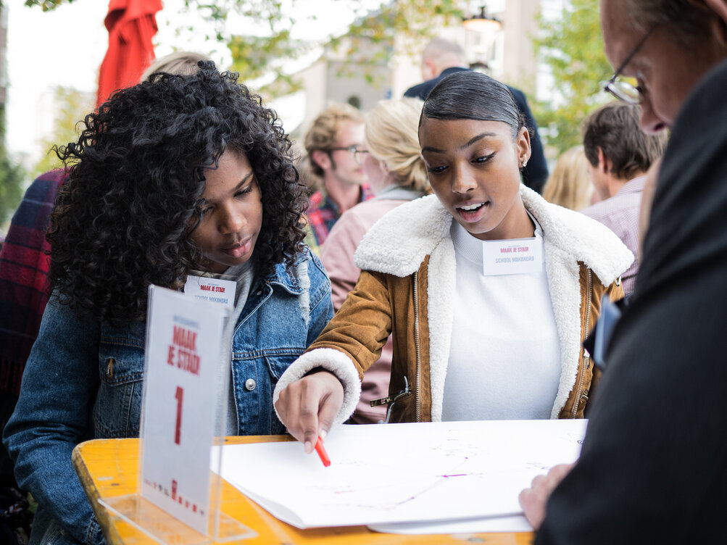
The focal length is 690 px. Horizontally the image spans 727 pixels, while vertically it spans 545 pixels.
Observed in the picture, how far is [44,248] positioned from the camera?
2.22 meters

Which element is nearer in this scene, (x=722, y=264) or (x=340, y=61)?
(x=722, y=264)

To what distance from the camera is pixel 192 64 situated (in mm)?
2498

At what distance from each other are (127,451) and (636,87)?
1.04 m

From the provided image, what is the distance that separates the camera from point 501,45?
2745 centimetres

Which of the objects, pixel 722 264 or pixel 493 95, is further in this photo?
pixel 493 95

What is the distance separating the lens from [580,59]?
52.1 ft

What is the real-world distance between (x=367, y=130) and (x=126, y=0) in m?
1.13

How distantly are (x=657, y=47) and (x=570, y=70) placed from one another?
1742 centimetres

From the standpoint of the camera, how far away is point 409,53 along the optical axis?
798 centimetres

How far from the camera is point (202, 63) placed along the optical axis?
1821mm

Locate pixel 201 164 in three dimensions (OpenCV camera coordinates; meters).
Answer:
(-0.37, -0.25, 1.59)

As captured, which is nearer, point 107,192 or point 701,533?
point 701,533

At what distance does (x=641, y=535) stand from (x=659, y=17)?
21.2 inches

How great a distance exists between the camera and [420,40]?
27.2 feet

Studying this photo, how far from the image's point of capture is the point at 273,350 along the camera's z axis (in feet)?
5.77

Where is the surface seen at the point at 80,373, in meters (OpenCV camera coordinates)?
(-0.67, 0.24, 1.63)

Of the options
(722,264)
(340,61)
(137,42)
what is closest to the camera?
(722,264)

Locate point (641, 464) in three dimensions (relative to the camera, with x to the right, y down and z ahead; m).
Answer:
(0.22, 0.15, 0.55)

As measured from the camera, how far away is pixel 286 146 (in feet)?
6.15

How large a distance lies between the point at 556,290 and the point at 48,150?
56.0 inches

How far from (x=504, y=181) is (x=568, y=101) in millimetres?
16224

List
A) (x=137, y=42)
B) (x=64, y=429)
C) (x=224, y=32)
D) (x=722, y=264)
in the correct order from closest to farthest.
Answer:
(x=722, y=264), (x=64, y=429), (x=137, y=42), (x=224, y=32)
